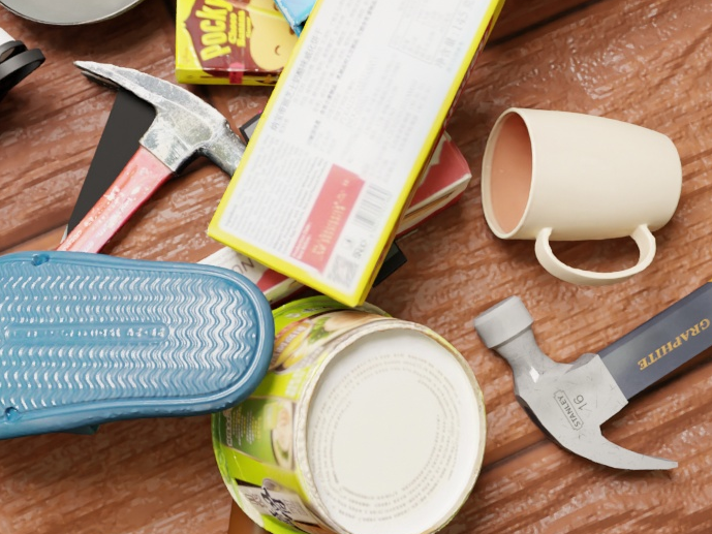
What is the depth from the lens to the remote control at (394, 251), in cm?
55.5
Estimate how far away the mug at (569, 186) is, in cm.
58.8
